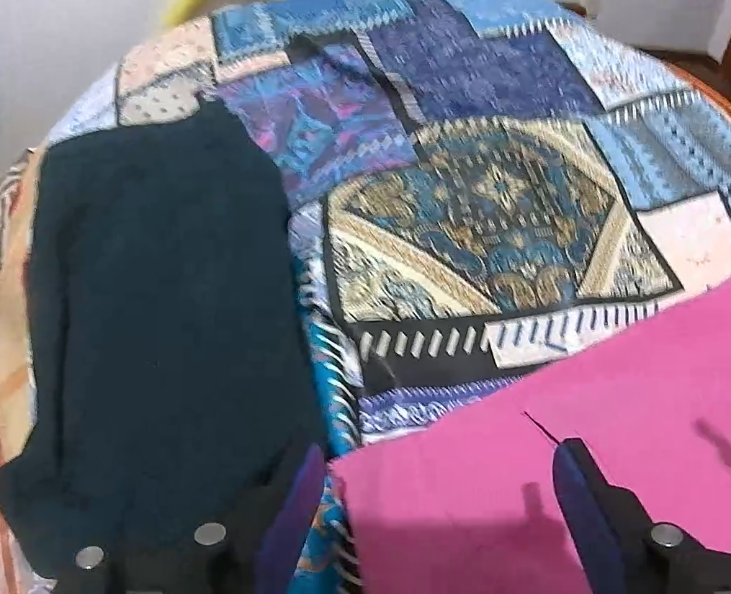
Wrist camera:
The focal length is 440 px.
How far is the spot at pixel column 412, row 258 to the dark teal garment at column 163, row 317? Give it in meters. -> 0.151
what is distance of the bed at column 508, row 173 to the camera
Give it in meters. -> 0.291
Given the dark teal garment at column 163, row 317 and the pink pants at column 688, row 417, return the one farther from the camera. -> dark teal garment
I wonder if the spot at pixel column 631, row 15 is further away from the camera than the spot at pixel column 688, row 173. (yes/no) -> Yes.
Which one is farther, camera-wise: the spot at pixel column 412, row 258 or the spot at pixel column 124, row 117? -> spot at pixel column 124, row 117
